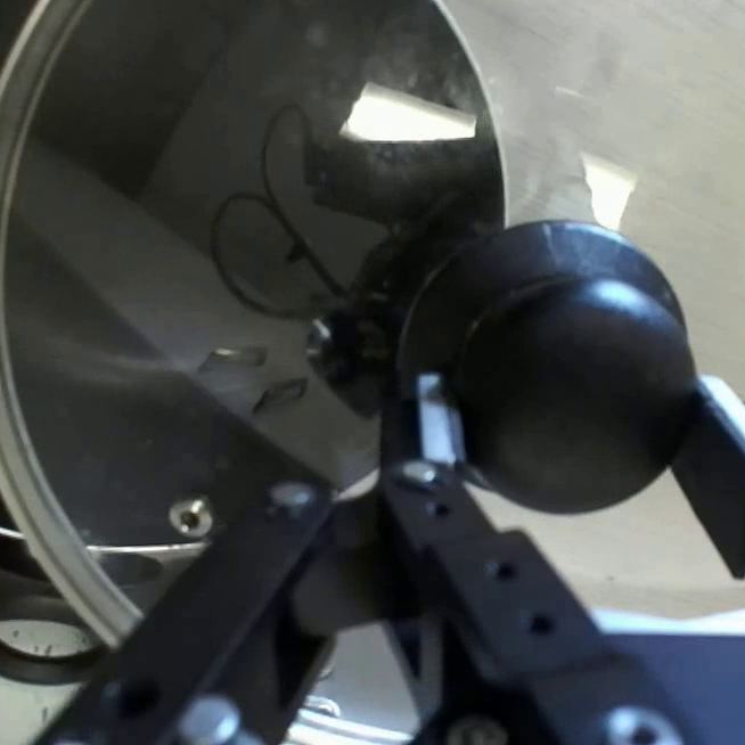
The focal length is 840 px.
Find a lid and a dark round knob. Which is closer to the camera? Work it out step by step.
Lid: at (305, 97), depth: about 19.4 cm
Dark round knob: at (574, 367), depth: about 14.5 cm
Compare the depths: 14.5 < 19.4
Closer to the camera: dark round knob
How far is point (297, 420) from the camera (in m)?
0.21
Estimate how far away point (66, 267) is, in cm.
19.7
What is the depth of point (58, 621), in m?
0.35
